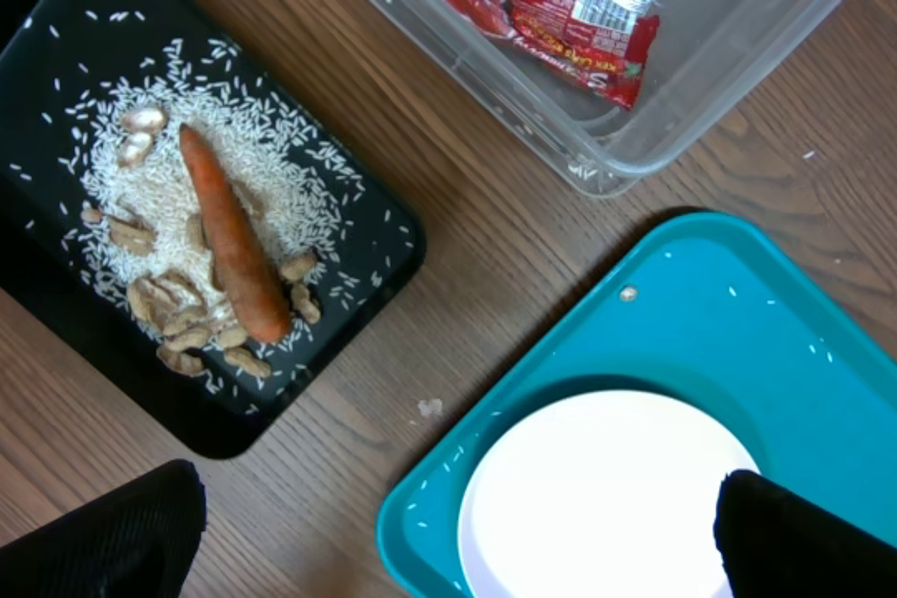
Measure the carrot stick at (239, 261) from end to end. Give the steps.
True size ≈ 13.1 cm
Endpoints: (179, 131), (276, 339)
Size in the image = √((276 - 179)² + (339 - 131)²) = 230 px
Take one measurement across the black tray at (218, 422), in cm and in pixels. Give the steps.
True size ≈ 19.2 cm
Endpoints: (23, 305), (253, 63)
Size in the image = √((253 - 23)² + (305 - 63)²) = 334 px
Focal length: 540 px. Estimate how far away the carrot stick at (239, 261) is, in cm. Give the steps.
Depth = focal length · true size / size in the image = 540 · 13.1 / 230 = 30.8 cm
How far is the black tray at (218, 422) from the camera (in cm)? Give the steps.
Depth = focal length · true size / size in the image = 540 · 19.2 / 334 = 31.0 cm
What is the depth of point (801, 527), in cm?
7.3
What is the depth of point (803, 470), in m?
0.331
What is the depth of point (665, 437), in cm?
32.3
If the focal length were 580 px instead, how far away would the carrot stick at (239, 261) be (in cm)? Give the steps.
Depth = focal length · true size / size in the image = 580 · 13.1 / 230 = 33.0 cm
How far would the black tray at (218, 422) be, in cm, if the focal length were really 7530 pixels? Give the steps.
Depth = focal length · true size / size in the image = 7530 · 19.2 / 334 = 432.9 cm
